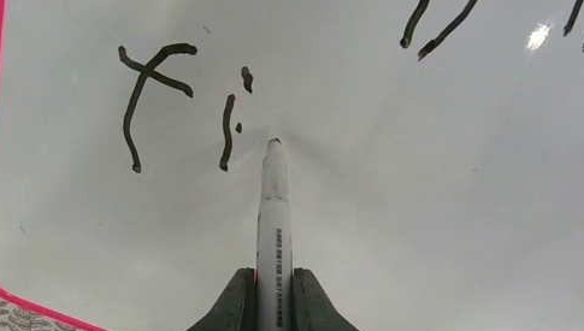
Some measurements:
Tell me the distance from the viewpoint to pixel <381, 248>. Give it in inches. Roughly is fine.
About 8 inches from the camera.
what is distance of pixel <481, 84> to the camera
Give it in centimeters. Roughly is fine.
I'd estimate 17 centimeters.
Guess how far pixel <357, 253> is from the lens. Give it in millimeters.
Roughly 212 millimeters.
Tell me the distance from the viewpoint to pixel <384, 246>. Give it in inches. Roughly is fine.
About 8 inches from the camera.
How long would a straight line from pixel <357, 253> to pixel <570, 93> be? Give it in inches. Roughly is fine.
That's roughly 4 inches.
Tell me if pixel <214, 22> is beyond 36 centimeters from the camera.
No.
